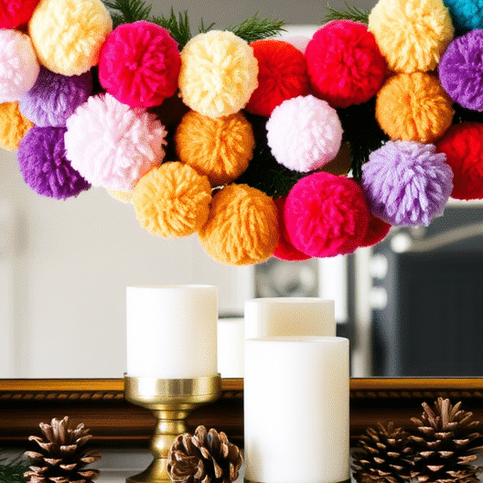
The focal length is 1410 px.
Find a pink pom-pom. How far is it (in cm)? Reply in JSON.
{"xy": [113, 143], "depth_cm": 108.8}
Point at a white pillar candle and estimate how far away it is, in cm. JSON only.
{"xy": [297, 411], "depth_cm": 111.0}
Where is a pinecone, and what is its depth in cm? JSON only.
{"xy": [445, 449], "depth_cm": 112.3}
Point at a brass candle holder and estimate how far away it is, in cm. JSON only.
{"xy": [168, 422], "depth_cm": 116.2}
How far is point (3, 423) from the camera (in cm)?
121.8
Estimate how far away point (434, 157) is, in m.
1.097
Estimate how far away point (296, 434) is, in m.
1.113
